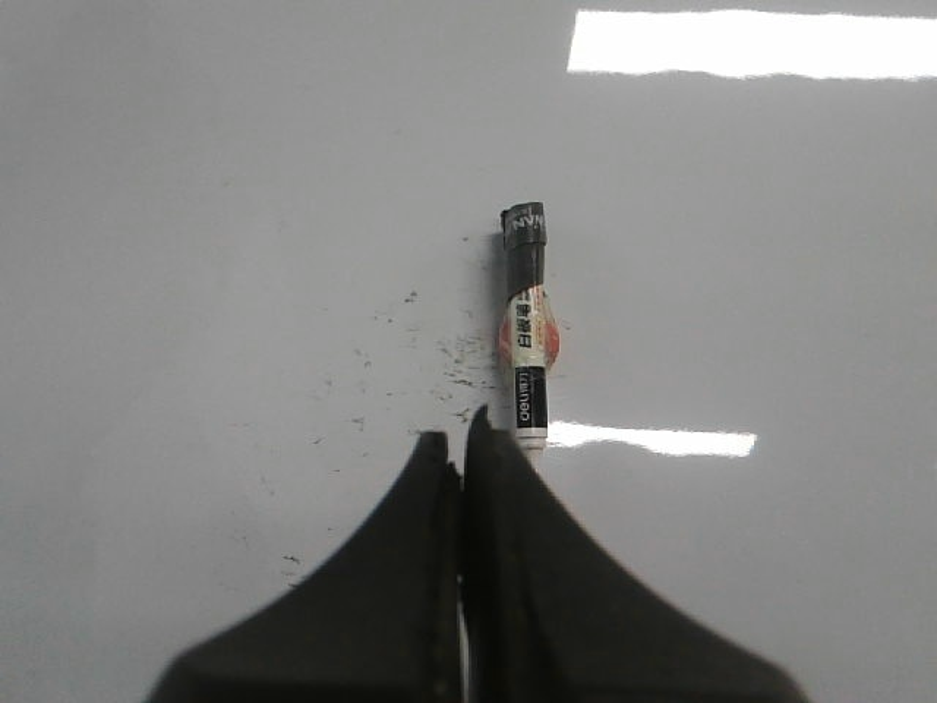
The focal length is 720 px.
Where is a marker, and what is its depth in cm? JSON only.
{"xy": [527, 337], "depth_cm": 33.0}
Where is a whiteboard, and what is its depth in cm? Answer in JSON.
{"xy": [221, 220], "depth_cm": 37.1}
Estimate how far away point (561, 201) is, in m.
0.373
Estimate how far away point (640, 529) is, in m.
0.337
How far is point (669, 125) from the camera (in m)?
0.382
